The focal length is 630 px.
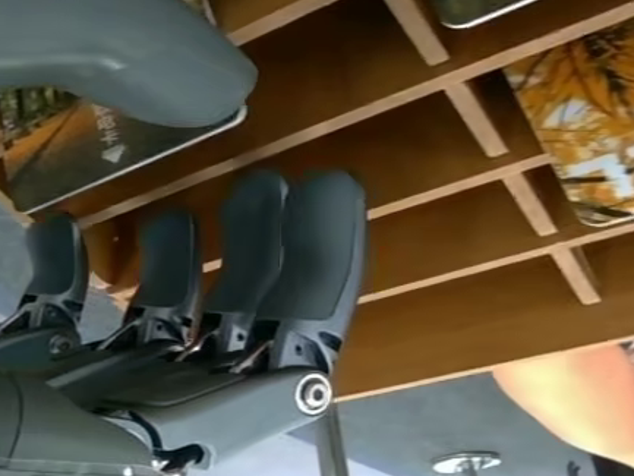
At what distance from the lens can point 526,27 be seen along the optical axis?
0.403 feet

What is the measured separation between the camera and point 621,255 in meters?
0.17

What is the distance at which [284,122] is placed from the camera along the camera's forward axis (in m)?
0.14

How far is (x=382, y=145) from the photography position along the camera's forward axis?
0.16 meters

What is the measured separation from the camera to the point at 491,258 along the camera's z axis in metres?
0.15

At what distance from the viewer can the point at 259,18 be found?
4.67 inches

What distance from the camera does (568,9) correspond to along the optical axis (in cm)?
12.1

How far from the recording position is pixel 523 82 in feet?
0.45

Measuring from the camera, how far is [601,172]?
0.428 ft
